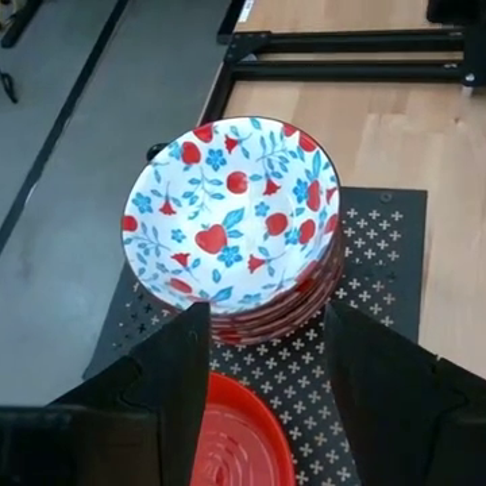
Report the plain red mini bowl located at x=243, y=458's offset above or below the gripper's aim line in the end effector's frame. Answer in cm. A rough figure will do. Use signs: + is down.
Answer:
15
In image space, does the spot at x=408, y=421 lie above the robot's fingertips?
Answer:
no
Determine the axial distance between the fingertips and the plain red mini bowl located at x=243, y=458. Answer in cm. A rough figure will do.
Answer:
10
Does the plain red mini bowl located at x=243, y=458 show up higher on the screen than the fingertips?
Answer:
no
